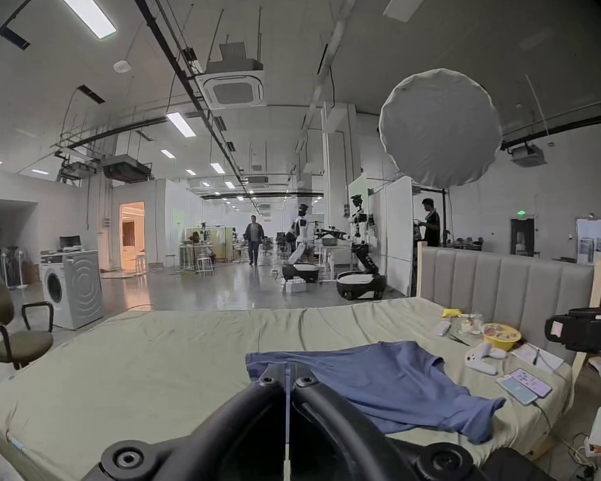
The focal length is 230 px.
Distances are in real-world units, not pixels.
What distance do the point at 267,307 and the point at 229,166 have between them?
6351mm

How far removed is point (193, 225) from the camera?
7.324 m

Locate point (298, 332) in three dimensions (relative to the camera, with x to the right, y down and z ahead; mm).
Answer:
(-8, 394, 928)

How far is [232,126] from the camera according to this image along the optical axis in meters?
7.337

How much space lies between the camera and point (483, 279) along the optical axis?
883 mm

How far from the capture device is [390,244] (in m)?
3.705

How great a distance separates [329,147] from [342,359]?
6.607 metres

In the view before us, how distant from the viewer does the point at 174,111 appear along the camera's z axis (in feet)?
11.636

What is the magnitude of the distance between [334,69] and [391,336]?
20.462ft

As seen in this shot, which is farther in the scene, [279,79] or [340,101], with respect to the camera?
[340,101]

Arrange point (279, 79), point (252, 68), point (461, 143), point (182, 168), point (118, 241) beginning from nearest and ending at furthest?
point (461, 143)
point (252, 68)
point (279, 79)
point (118, 241)
point (182, 168)

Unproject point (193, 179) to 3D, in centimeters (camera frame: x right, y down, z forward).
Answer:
(-378.7, -226.3, 743.7)

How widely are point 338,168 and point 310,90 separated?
246.4cm

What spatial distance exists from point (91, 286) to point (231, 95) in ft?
11.223

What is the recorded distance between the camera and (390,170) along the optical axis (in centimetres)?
712.3

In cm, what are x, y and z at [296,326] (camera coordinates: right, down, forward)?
(-1.4, 39.4, 99.9)

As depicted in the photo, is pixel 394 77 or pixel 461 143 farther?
pixel 394 77

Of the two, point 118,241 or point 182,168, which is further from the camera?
point 182,168

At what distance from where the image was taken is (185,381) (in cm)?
51.8

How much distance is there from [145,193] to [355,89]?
23.687ft

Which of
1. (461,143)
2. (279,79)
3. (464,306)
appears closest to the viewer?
(464,306)

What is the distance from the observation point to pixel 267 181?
8.122 metres

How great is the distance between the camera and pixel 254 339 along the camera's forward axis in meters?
0.846
